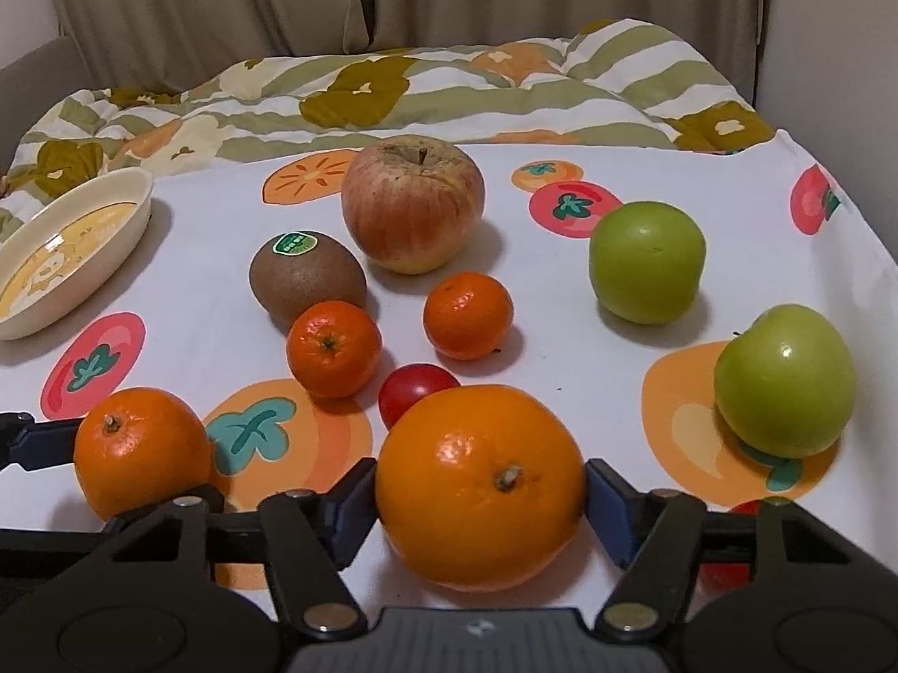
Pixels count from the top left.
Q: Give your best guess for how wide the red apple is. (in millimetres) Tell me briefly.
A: Edge to edge, the red apple spans 69 mm.
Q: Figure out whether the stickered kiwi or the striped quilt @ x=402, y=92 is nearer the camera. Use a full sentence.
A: Measured from the camera, the closer of the striped quilt and the stickered kiwi is the stickered kiwi.
